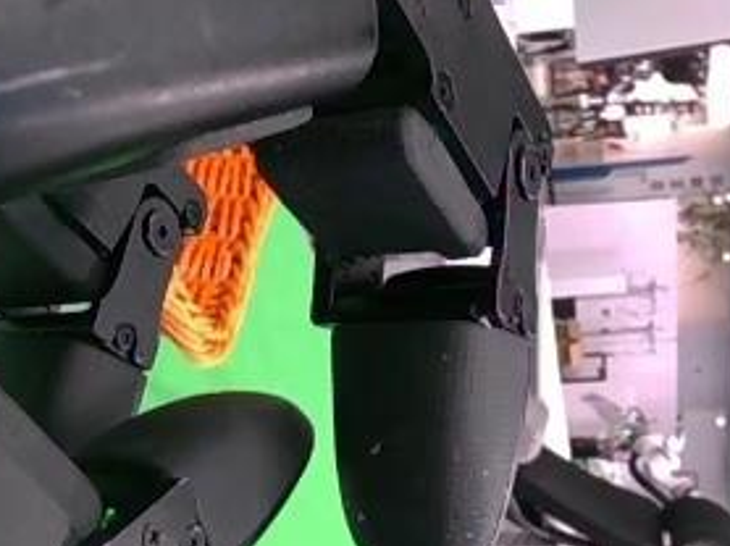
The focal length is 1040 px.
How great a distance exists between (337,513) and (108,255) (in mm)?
673

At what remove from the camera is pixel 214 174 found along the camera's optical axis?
461 mm

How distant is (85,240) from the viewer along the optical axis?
0.128 metres

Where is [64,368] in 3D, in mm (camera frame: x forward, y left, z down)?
(126, 36, 12)

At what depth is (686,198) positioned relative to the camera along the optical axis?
5.788m

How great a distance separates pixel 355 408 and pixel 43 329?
0.041 metres

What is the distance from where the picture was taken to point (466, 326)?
0.415 feet

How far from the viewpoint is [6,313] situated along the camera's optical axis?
133mm

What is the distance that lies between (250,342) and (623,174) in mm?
5494

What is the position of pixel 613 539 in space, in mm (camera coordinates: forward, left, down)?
(1916, -471, 507)

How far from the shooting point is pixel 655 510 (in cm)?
208.8

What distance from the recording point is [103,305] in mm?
128

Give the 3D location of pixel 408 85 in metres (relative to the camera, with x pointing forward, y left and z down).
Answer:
(0.118, -0.005, -0.021)

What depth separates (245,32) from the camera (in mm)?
82

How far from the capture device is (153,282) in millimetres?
136
